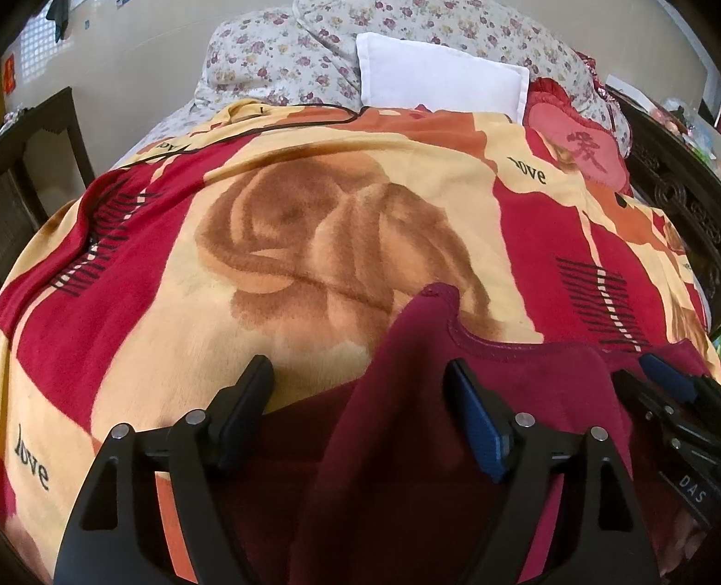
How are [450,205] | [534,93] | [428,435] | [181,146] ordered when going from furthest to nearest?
[534,93] → [181,146] → [450,205] → [428,435]

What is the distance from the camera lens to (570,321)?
0.182 metres

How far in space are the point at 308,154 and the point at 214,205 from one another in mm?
74

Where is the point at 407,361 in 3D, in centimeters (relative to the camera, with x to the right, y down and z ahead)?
(1.9, 2.8, 11.3)

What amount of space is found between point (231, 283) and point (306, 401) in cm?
7.3

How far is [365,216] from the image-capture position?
17.3 centimetres

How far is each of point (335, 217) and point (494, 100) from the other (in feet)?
1.799

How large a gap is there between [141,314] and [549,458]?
0.188 metres

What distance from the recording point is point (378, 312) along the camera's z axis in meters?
0.142

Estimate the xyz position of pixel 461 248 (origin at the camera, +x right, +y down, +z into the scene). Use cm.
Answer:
(7.3, -3.2, 19.3)

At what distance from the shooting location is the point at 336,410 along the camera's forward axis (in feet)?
0.349

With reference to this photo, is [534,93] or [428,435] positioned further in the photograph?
[534,93]

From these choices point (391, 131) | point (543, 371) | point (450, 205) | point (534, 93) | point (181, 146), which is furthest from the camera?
point (534, 93)

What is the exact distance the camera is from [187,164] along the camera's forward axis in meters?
0.220

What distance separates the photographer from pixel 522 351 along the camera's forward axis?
0.132 m

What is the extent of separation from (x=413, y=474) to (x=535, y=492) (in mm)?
56

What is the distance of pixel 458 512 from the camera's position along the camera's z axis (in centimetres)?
7.9

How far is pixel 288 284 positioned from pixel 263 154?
105 mm

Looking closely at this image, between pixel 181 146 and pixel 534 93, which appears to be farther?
pixel 534 93

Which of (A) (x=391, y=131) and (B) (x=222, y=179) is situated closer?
(B) (x=222, y=179)

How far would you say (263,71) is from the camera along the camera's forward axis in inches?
18.47

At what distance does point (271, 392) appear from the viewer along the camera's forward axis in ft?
0.350

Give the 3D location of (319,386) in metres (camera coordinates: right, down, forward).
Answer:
(-0.017, 0.039, 0.114)
